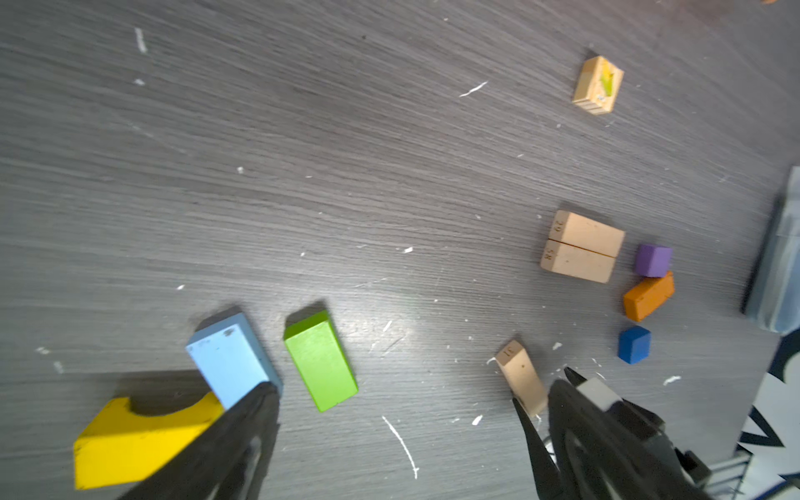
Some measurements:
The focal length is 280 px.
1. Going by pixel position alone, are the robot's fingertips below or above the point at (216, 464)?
The robot's fingertips appear above the point at (216, 464) in the photo.
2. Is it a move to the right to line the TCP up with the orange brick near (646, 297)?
yes
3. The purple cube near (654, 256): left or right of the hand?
Right, as far as I can tell.
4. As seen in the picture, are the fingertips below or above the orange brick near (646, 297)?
In the picture, the fingertips are below the orange brick near (646, 297).
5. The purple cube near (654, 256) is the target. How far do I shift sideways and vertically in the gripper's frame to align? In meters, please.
Aligning the claw with the purple cube near (654, 256) in the gripper's frame takes 0.251 meters to the right and 0.053 meters down.
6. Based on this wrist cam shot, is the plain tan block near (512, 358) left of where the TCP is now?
no
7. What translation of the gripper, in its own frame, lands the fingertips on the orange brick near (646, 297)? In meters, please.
It's 0.251 meters to the right, 0.095 meters down and 0.171 meters forward in the gripper's frame.
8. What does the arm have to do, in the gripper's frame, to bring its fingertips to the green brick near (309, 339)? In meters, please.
Using the gripper's own axes, the move from the fingertips to the green brick near (309, 339) is 0.062 meters to the left, 0.047 meters down and 0.073 meters forward.
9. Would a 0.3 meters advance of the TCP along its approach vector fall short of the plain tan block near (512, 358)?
no
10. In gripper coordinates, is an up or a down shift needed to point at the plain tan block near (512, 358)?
Go down.
